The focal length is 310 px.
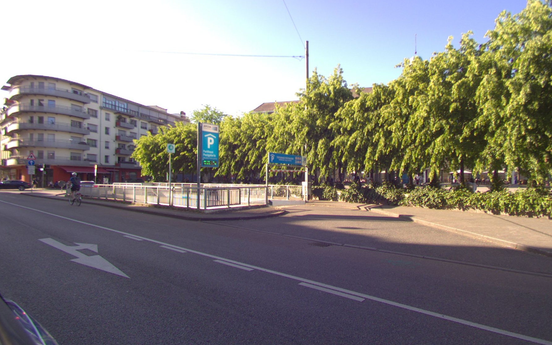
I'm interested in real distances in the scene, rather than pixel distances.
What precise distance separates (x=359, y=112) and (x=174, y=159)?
2218cm

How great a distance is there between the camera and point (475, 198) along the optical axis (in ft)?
41.8

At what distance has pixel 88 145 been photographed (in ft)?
192

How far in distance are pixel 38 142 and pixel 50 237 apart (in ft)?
184

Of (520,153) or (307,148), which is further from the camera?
(307,148)

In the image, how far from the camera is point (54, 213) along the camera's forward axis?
1436 cm

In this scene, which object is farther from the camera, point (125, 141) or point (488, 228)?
point (125, 141)

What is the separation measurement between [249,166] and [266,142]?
268 centimetres

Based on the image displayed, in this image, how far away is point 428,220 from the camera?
10782 mm

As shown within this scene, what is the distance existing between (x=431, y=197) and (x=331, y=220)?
5.72 metres

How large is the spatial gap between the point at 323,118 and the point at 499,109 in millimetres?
9744

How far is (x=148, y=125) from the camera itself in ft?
243

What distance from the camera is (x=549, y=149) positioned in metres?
10.7

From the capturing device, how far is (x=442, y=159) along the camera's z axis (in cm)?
1333

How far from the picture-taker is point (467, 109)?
12.5 m

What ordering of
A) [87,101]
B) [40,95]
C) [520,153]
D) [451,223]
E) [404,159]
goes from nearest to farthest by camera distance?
[451,223] < [520,153] < [404,159] < [40,95] < [87,101]

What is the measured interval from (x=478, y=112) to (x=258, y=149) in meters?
17.2

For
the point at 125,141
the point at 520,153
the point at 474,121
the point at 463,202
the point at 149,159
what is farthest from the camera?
the point at 125,141

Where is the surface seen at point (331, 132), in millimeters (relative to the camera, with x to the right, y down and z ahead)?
(3454, -2449, 19231)

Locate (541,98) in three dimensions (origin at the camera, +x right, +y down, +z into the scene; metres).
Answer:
(8.72, -2.35, 10.07)

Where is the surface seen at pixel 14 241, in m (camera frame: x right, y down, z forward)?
(-6.26, 1.61, 7.41)

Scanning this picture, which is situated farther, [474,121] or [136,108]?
[136,108]

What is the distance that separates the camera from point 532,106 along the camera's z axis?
10.4 metres
